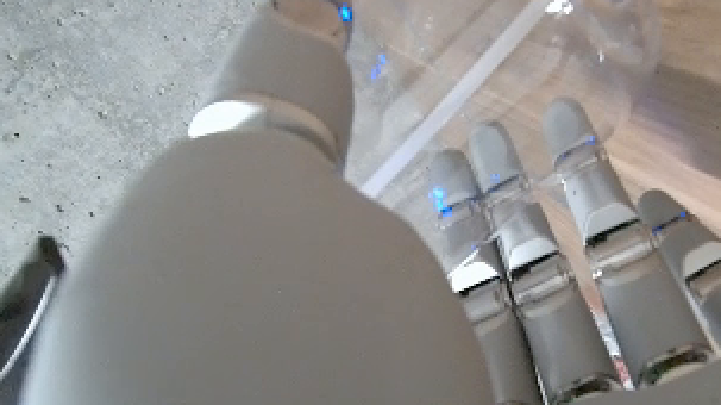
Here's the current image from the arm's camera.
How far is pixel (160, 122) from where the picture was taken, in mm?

649

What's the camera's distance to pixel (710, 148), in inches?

6.5

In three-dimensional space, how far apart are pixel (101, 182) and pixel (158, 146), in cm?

6.8

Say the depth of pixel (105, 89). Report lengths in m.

0.627

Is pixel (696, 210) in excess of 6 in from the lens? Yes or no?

Yes.

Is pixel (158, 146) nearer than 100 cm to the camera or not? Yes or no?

Yes.

